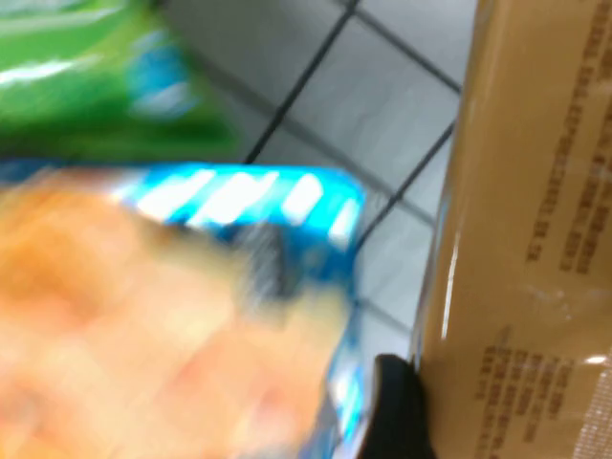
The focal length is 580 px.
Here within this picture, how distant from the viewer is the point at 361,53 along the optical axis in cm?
19.1

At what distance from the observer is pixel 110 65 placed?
13.7 centimetres

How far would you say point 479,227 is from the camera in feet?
0.298

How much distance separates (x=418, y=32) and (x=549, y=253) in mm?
119

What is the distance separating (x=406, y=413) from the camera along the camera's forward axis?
0.297ft

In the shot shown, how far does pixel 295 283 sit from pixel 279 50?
2.99 inches

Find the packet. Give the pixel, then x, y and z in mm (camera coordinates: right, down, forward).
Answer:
(535, 239), at (36, 0, 91)

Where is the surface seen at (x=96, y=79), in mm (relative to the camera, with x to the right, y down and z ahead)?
(-49, -38, 138)

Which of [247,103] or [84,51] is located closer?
[84,51]

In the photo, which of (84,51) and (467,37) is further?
(467,37)

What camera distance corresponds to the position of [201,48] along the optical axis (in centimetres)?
18.6

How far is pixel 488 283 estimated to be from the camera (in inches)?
3.67

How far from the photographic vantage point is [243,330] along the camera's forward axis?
6.66 inches

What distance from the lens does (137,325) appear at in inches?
6.39

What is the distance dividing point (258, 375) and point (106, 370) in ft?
0.142

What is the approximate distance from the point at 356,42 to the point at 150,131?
0.076 m

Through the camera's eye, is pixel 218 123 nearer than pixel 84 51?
No

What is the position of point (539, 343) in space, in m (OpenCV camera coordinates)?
(0.039, 0.017, 0.097)
